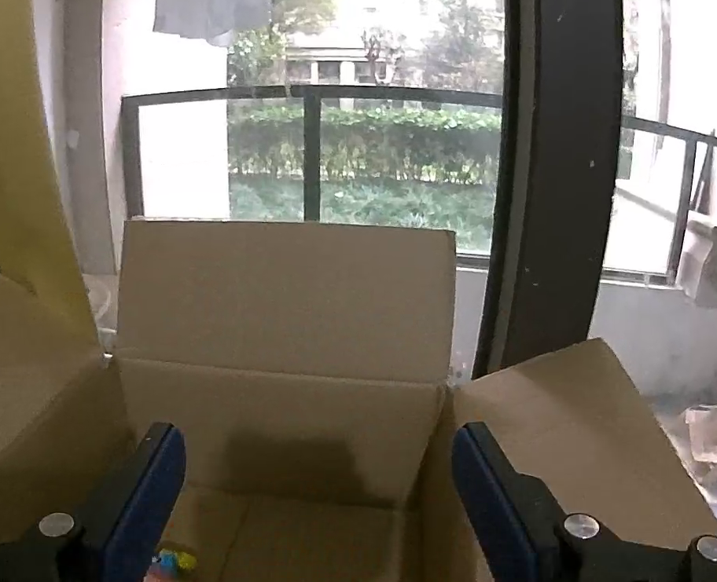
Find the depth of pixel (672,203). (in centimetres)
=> 164.3cm
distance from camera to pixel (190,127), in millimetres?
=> 1660mm
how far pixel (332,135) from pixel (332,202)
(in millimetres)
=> 238mm
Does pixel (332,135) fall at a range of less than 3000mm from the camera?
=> yes
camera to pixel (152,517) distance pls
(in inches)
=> 3.3in
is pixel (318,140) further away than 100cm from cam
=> yes
